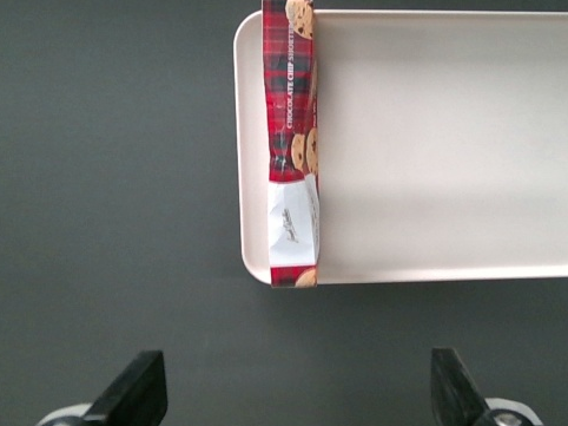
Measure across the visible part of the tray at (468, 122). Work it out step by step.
Real size ~ 25.2 cm
Edges: (469, 12), (469, 279)
Size in pixels = 279 - 12 = 267 px
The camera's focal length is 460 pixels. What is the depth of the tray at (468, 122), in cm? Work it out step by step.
Distance from the camera = focal length * real size / size in pixels = 460 * 25.2 / 267 = 43.4 cm
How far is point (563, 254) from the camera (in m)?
0.457
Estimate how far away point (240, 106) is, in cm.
41.6
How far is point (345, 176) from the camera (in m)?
0.430
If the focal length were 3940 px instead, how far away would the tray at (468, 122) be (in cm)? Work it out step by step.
Distance from the camera = focal length * real size / size in pixels = 3940 * 25.2 / 267 = 371.9 cm
